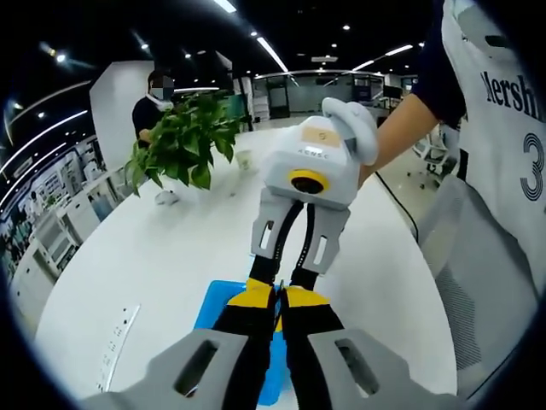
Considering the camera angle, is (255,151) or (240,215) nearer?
(240,215)

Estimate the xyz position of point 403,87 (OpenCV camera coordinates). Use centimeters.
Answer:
(446.1, -412.1, 403.9)

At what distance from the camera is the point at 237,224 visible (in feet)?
1.459

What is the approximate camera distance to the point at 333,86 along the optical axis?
4.864 metres

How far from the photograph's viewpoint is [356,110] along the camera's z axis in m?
0.108

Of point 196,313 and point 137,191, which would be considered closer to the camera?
point 196,313

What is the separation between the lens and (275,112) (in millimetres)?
5720

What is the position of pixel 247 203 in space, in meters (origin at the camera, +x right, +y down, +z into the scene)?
(-0.082, -0.006, 0.519)

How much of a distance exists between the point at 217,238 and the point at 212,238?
0.044ft

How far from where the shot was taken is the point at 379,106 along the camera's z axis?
402.6 cm

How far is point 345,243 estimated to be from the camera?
0.343m

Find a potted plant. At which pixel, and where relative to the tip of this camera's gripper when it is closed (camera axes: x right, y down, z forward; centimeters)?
(184, 145), offset (-22.8, -20.7, 27.0)

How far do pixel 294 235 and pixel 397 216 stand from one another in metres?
0.267

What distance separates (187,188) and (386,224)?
1.977 feet

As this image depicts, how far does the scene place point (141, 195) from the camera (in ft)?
2.410

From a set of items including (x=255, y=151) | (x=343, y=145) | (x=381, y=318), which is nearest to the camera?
(x=343, y=145)

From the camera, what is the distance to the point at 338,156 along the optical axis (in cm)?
10.3

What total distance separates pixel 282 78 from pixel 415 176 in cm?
520.4
